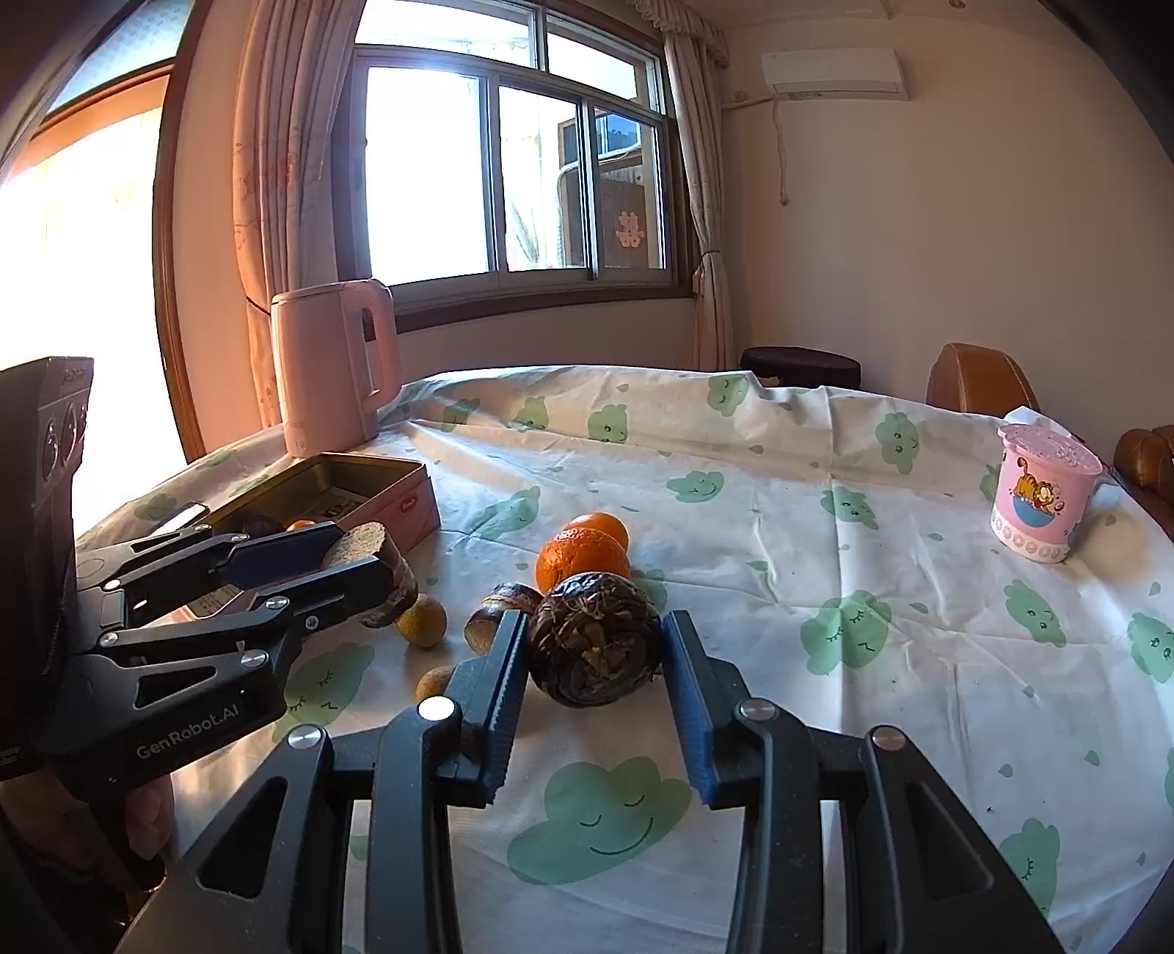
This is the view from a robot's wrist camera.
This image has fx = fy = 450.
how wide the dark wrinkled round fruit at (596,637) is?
About 32 mm.
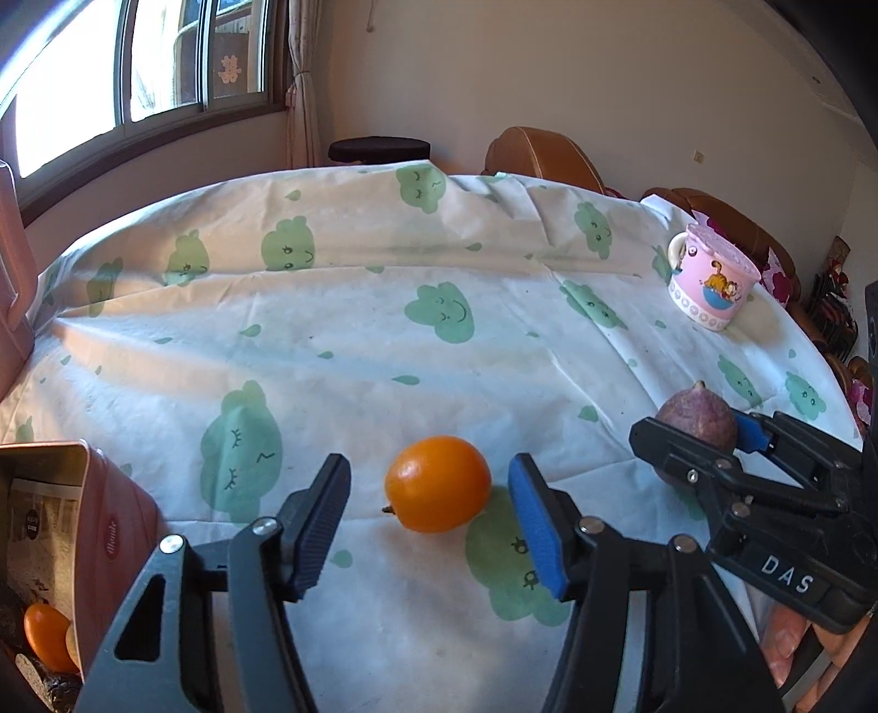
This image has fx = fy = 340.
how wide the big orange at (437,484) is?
About 37 mm.
